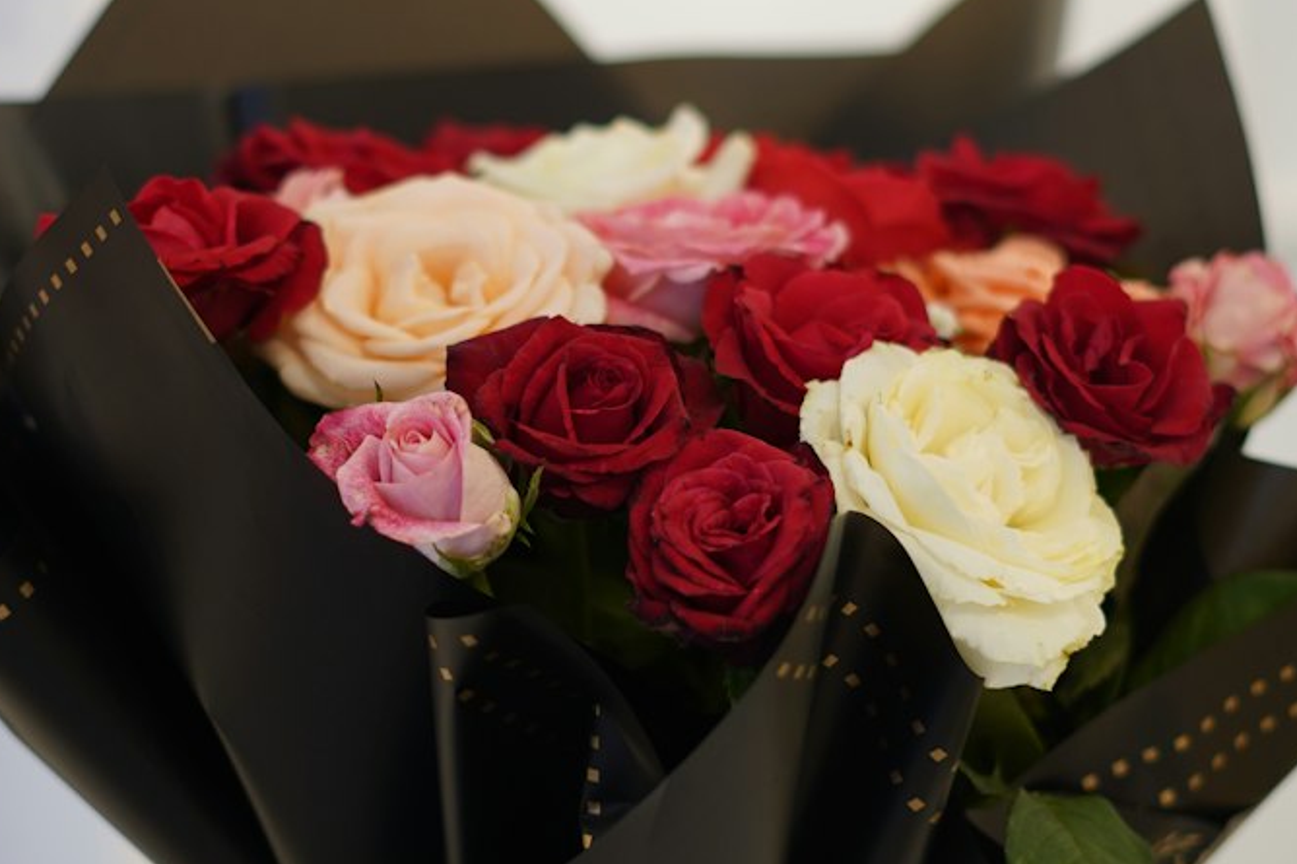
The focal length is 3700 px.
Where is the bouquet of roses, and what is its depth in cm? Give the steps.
Location: (760, 412)
Endpoints: (144, 191), (1296, 598)
Span in the image = √((1296 − 144)² + (598 − 191)²) = 1222 px
True span ≈ 30.2 cm
Depth = focal length × true span / span in the image = 3700 × 30.2 / 1222 = 91.4 cm
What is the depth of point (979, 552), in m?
0.860
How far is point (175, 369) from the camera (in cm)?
86.5
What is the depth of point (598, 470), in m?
0.871
